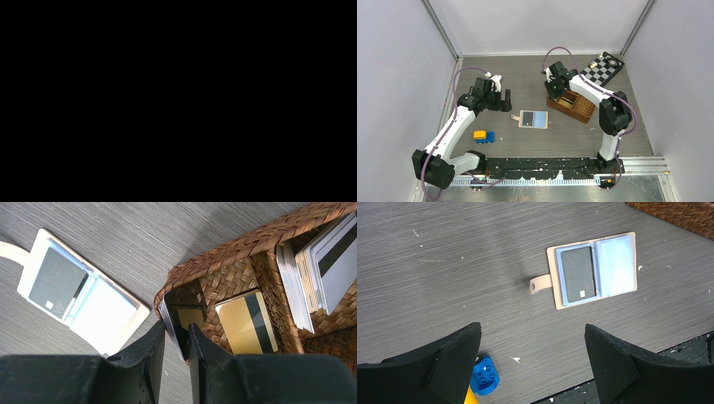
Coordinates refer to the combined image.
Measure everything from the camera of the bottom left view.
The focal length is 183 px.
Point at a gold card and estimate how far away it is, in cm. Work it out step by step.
Position in the image: (246, 322)
Endpoints: (225, 332), (269, 319)
Apparent span = sqrt((269 - 225)**2 + (332 - 319)**2) = 46 px
Real span ~ 5.3 cm
Depth = focal length * real span / apparent span = 183 * 5.3 / 46 = 21.1 cm
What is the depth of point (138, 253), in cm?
21.0
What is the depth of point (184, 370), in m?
0.27
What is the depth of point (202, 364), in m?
0.06
